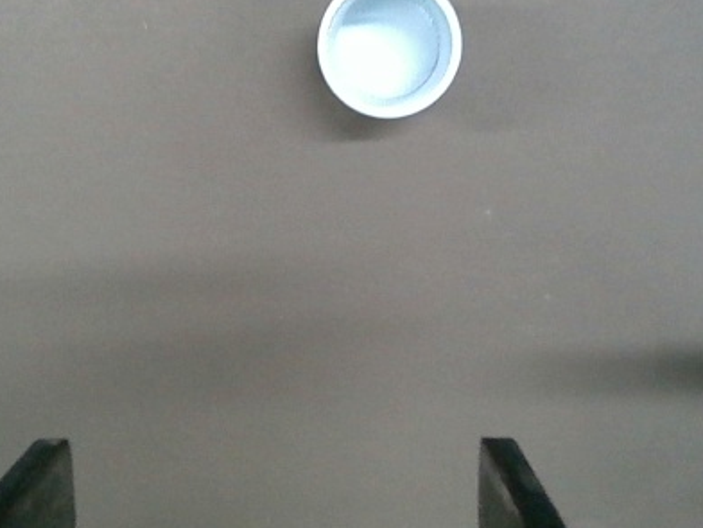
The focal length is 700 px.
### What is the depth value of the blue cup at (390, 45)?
About 20 inches

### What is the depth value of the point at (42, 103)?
About 22 inches

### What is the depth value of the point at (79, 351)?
About 24 inches

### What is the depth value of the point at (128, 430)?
About 25 inches

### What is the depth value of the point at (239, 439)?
About 25 inches

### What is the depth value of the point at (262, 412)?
About 25 inches

